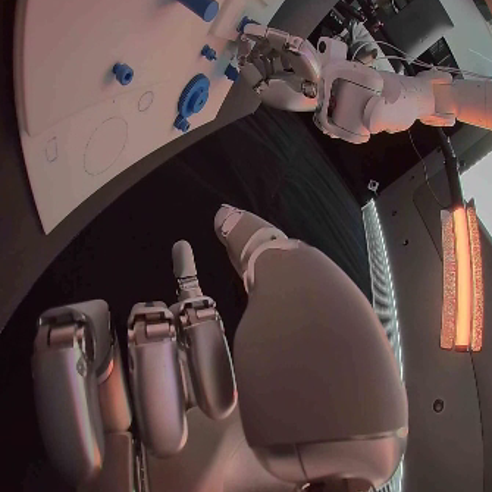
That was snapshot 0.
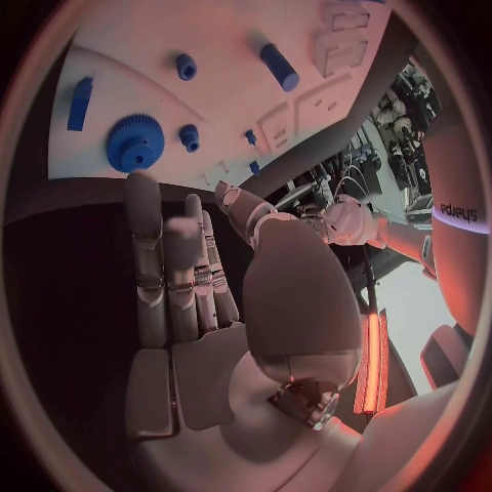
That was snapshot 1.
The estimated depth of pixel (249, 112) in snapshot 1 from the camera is 15.3 centimeters.
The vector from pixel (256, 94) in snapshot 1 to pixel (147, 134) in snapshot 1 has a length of 12.7 centimeters.
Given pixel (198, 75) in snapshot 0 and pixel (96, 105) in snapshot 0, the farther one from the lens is pixel (198, 75) in snapshot 0.
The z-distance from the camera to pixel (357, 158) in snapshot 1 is 97.8 centimeters.
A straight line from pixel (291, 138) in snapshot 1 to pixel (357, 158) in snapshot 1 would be 135.7 centimeters long.
